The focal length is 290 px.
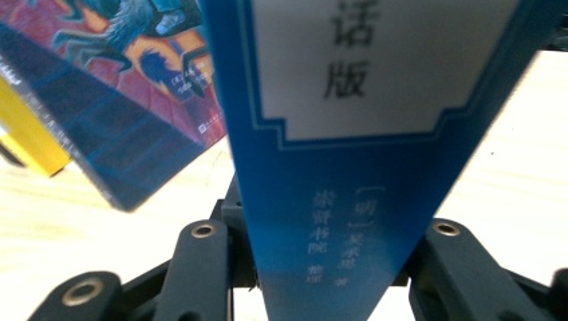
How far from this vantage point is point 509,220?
0.514 ft

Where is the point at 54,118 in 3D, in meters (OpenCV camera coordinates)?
(-0.104, -0.019, 0.131)

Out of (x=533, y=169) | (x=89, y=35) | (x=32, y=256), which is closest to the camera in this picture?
(x=89, y=35)

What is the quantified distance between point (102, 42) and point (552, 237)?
0.811ft

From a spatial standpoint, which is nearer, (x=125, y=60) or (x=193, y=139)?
(x=125, y=60)

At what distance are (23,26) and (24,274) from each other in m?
0.12

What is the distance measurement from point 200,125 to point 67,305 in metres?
0.16

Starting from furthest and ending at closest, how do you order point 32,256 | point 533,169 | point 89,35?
point 533,169, point 32,256, point 89,35

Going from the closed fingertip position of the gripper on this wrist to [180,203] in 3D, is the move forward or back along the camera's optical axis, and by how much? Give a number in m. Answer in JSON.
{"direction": "forward", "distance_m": 0.064}

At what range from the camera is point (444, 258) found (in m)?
0.06

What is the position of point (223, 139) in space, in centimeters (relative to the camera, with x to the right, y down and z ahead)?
(-4.4, -1.5, 21.4)

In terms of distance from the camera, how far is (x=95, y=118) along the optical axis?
0.14m

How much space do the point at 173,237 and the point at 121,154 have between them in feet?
0.18

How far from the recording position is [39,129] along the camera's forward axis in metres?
0.18

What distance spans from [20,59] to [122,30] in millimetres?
47

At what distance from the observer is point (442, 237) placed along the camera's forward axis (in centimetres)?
6.9

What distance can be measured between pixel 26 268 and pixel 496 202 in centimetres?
25.9

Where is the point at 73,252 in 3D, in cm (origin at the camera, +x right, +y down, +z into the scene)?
(-11.5, 5.0, 15.8)

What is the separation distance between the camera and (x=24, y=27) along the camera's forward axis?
11.7 centimetres

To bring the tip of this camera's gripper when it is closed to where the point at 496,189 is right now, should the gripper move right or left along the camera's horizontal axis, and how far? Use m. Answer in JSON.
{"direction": "right", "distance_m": 0.117}

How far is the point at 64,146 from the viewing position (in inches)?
5.65

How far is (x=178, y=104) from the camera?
0.18 meters

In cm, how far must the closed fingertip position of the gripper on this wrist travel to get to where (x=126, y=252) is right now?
11.2

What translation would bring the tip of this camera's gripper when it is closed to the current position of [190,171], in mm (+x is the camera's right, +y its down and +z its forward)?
(-70, 1, 81)

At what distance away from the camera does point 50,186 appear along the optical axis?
0.630ft

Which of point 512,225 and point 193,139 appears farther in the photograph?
point 193,139

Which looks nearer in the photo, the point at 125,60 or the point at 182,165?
the point at 125,60
